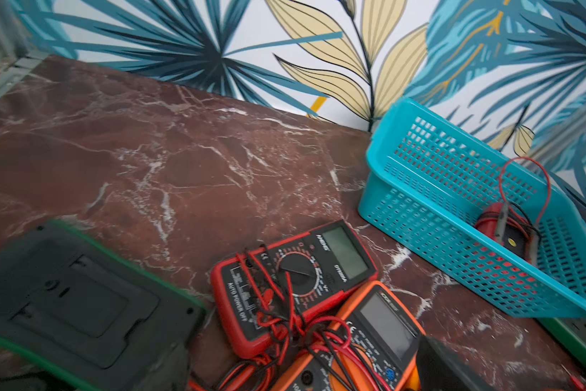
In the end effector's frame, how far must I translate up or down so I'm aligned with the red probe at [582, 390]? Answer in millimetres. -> down by 207 millimetres
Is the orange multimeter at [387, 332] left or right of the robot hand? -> right
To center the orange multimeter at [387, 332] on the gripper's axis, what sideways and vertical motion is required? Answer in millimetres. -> right by 86 millimetres, then down by 123 millimetres
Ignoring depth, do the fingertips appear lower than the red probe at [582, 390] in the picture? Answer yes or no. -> no
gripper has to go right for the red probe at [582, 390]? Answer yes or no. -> yes
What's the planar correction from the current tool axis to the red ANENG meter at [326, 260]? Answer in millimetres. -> right by 27 millimetres, then down by 85 millimetres
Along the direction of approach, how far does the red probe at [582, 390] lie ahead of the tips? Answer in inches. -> 3.8 inches
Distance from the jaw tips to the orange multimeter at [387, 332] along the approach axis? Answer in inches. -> 4.1 inches
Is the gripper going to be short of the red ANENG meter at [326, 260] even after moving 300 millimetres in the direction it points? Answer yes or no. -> no
